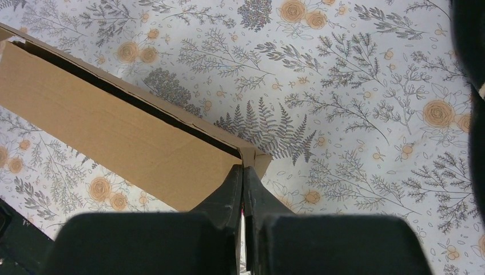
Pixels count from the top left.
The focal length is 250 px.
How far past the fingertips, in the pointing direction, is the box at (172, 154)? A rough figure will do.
About 3 cm.

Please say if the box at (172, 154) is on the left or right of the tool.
Left.

